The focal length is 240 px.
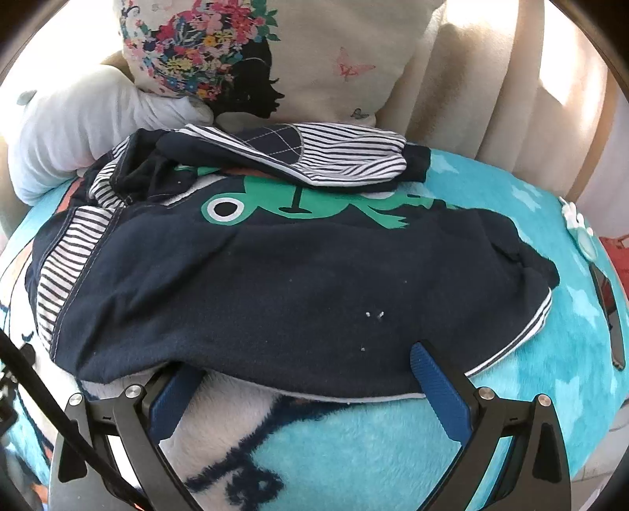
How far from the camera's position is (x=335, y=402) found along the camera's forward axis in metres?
0.09

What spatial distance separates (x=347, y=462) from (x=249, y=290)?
0.09 m

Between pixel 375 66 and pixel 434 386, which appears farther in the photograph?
pixel 375 66

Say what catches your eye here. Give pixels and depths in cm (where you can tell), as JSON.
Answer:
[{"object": "floral cushion", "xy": [275, 51]}, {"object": "fluffy teal cartoon blanket", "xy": [374, 452], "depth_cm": 8.0}]

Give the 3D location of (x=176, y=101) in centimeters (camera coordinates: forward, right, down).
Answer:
(19.3, -15.3, -19.1)

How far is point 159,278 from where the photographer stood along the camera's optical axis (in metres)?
0.11

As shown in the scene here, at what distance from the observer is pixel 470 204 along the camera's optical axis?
0.630ft

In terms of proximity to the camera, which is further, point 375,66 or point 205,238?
point 375,66

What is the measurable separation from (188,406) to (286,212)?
0.12 m

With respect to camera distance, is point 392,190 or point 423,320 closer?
point 423,320

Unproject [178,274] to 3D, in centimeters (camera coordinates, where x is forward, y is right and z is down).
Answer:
(11.1, -6.8, 0.2)

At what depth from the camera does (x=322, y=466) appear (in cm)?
7.7

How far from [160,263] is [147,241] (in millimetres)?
20

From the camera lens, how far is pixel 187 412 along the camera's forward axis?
0.281ft

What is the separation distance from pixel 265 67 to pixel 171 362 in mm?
232

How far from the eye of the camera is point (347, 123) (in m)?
0.24

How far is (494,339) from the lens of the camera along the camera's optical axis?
0.10 meters

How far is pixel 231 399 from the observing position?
0.09m
